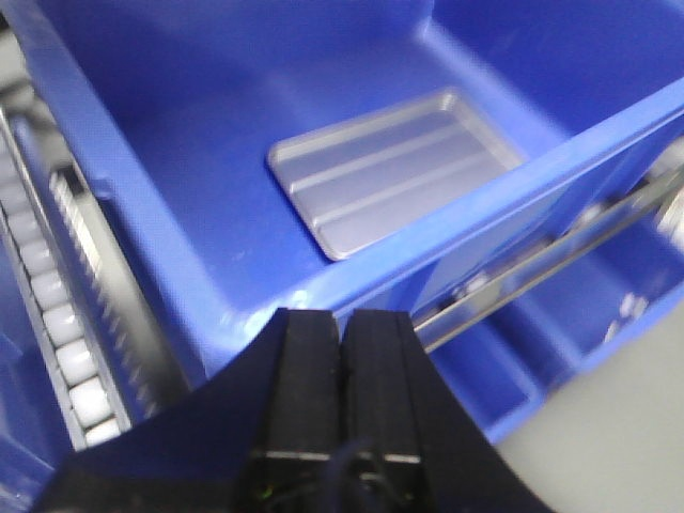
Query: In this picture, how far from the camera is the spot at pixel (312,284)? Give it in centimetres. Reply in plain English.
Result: The spot at pixel (312,284) is at a depth of 21.8 centimetres.
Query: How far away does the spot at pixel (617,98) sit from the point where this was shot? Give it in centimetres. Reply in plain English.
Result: The camera sees the spot at pixel (617,98) at a depth of 51.0 centimetres.
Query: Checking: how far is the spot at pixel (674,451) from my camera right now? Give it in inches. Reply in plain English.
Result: Along the camera's viewing axis, the spot at pixel (674,451) is 41.2 inches out.
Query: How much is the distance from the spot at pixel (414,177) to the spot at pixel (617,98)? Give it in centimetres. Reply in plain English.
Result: The vector from the spot at pixel (414,177) to the spot at pixel (617,98) has a length of 20.7 centimetres.
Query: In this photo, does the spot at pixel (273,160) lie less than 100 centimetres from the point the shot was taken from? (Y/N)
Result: Y
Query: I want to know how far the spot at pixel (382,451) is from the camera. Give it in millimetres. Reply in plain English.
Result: The depth of the spot at pixel (382,451) is 74 millimetres.
